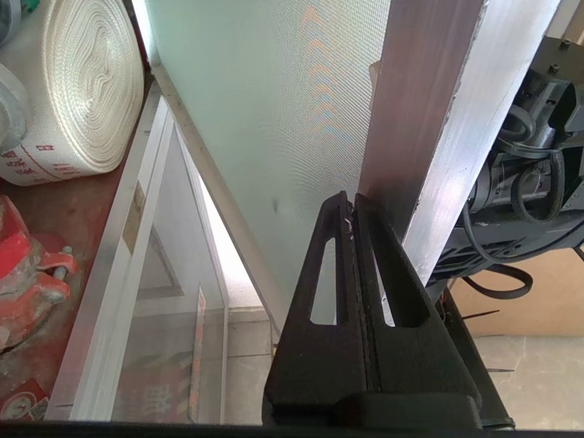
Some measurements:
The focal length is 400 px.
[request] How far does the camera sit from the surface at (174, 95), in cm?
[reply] roughly 60.1 centimetres
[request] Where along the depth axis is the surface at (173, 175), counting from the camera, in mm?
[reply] roughly 704 millimetres
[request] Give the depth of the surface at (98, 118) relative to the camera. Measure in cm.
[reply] roughly 52.9 centimetres
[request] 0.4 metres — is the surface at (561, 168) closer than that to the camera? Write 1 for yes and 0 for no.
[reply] 1
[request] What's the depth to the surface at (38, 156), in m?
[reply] roughly 0.458 metres
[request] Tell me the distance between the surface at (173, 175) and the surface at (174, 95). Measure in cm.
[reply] roughly 15.2 centimetres
